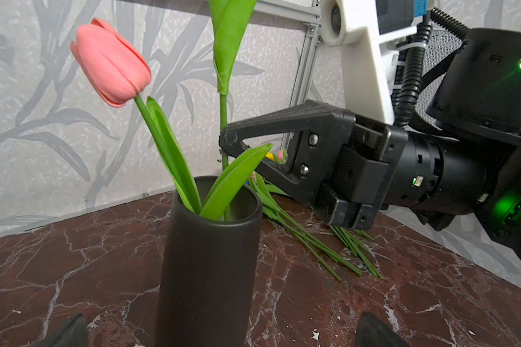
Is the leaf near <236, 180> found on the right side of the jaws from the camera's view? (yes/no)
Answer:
yes
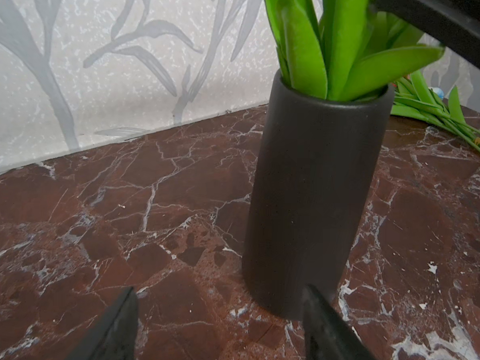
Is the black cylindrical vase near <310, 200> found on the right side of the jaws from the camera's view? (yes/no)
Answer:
yes
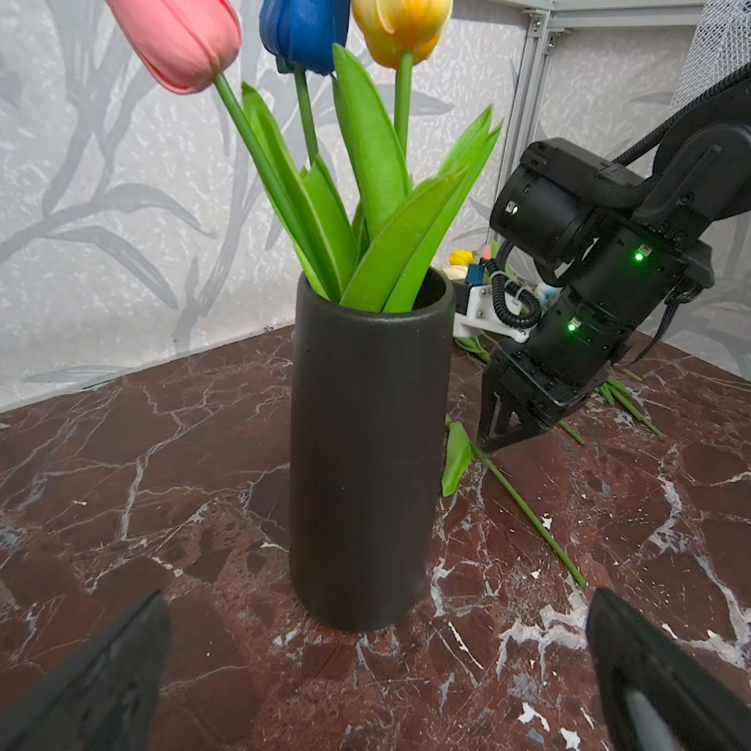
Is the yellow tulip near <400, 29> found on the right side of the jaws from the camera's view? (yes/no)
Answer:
yes
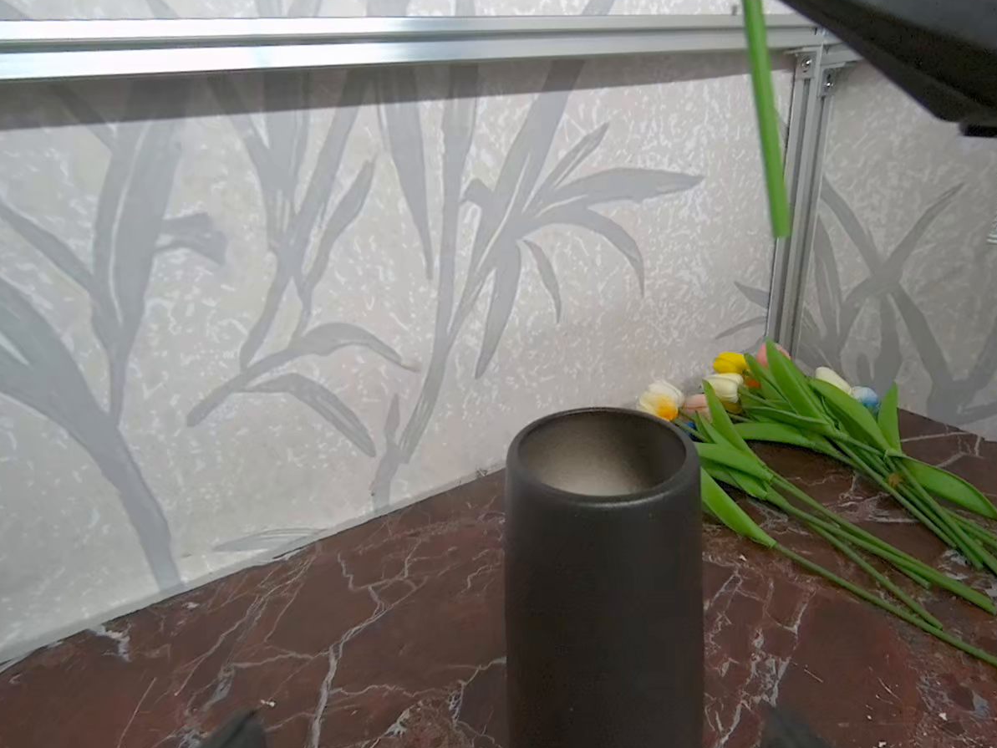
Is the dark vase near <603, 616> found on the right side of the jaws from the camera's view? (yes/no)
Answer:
yes
